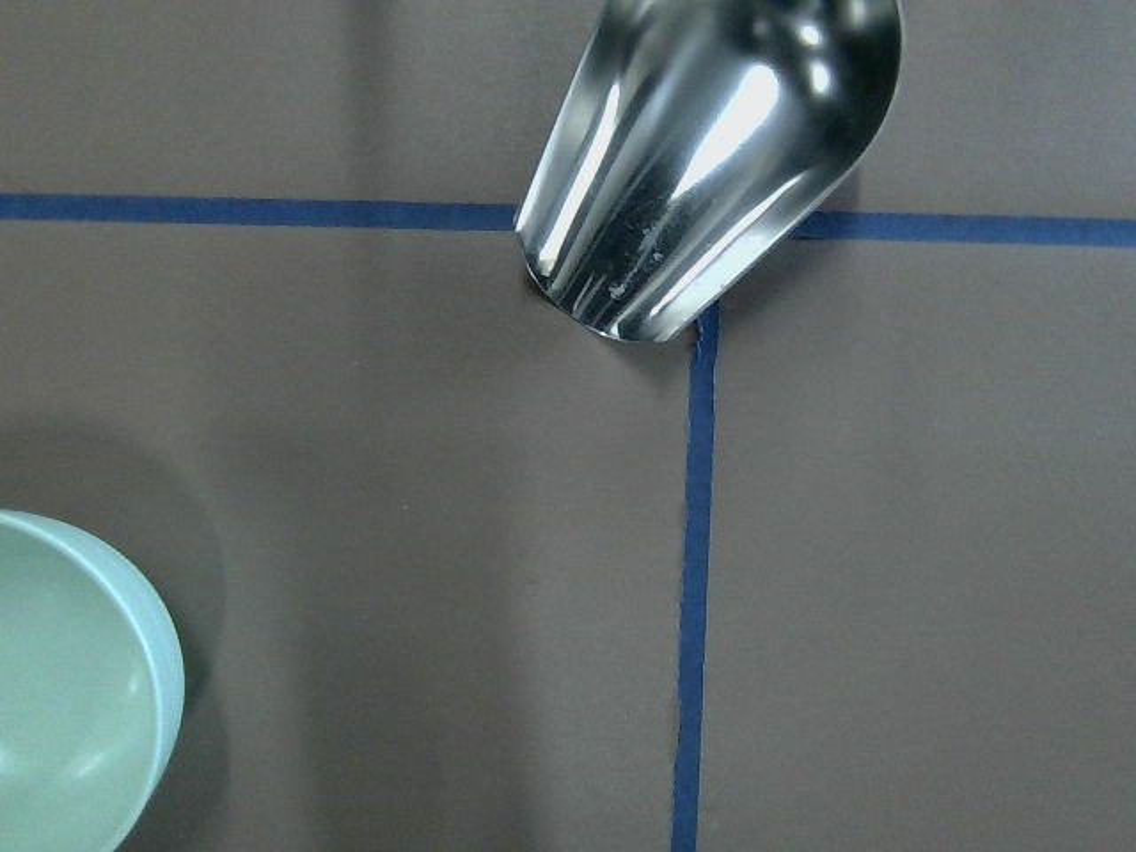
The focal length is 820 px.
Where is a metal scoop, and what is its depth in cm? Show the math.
Position in the image: (716, 116)
Opposite edges: (568, 91), (822, 198)
Size in pixels = sqrt((822 - 568)^2 + (198 - 91)^2) = 276 px
True size: about 9.2 cm
Distance from the camera = focal length * true size / size in pixels = 820 * 9.2 / 276 = 27.3 cm
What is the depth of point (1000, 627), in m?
0.309
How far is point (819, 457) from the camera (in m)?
0.308
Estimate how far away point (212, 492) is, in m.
0.320
